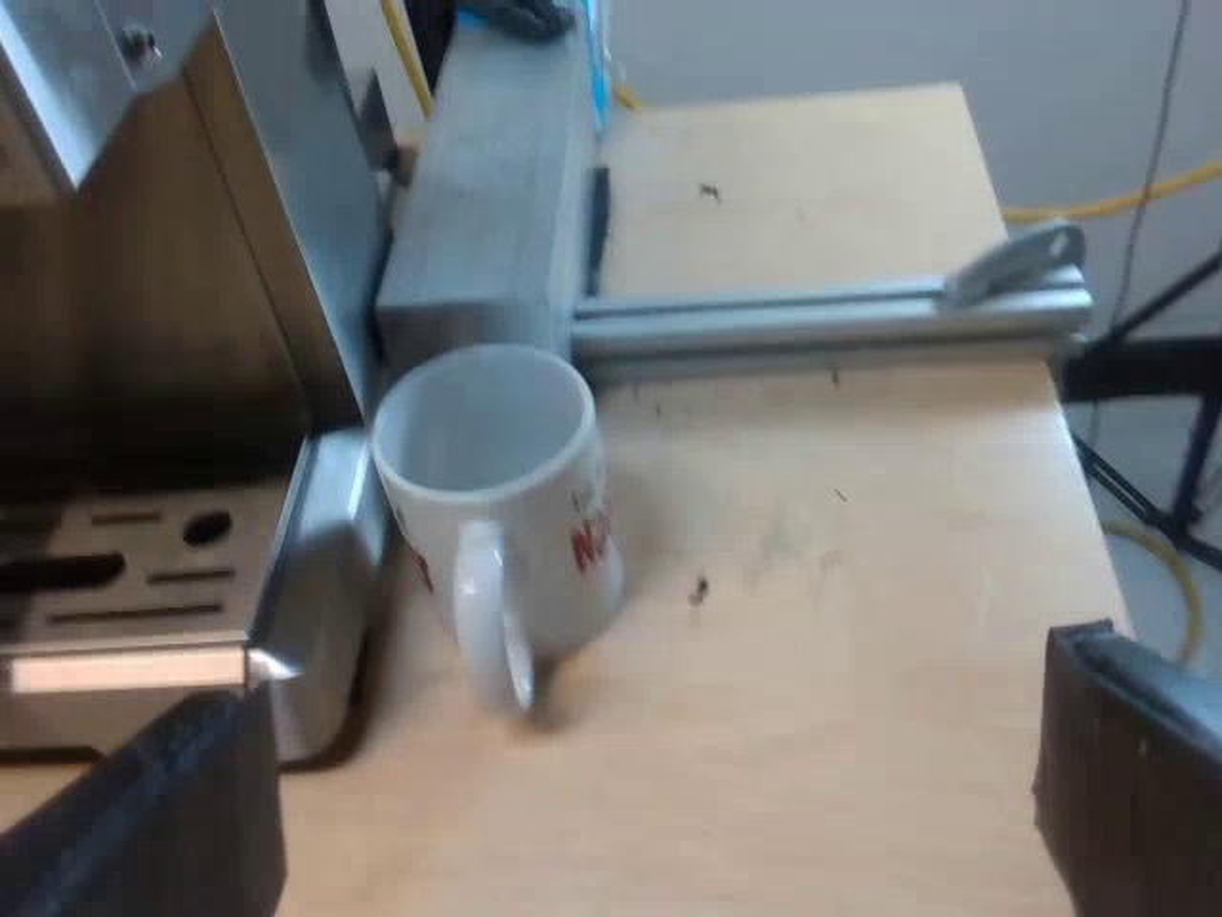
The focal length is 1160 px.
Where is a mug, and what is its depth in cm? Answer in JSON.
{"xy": [497, 497], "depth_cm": 39.3}
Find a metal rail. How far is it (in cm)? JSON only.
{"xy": [821, 316], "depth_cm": 54.1}
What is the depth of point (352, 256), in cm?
49.3
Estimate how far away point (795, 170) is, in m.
0.692
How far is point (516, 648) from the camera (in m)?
0.417
